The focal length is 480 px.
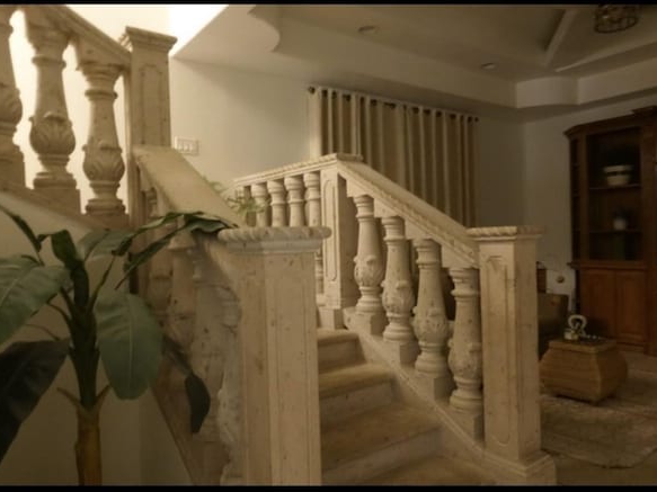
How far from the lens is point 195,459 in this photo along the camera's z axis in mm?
1475

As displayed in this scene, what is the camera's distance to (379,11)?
3332 mm

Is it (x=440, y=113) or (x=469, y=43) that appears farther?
(x=440, y=113)

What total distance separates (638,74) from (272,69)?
3.35m

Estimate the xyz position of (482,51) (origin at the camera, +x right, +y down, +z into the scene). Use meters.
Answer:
(1.27, -1.61, 3.97)

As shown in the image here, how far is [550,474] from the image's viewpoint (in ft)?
5.97

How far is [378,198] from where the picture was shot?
7.15ft

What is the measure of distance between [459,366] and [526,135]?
14.4ft

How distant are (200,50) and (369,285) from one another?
6.62 feet

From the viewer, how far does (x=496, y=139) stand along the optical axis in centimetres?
533

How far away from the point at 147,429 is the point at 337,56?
2886 mm

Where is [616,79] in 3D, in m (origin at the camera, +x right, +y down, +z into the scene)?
(2.72, -1.57, 4.55)

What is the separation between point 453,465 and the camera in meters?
1.89

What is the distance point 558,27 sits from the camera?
147 inches

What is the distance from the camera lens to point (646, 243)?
4348 millimetres

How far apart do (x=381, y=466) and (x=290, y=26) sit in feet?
9.38

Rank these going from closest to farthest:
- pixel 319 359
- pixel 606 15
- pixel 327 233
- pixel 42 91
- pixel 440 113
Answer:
pixel 327 233, pixel 42 91, pixel 319 359, pixel 606 15, pixel 440 113

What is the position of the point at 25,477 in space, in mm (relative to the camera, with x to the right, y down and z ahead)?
(-1086, 831, 1684)

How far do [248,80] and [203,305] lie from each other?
264cm

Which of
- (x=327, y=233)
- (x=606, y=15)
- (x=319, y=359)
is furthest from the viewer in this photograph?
(x=606, y=15)

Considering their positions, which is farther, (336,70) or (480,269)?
(336,70)

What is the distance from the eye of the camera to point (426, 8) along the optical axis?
2.82 metres

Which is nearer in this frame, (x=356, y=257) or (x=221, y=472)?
(x=221, y=472)
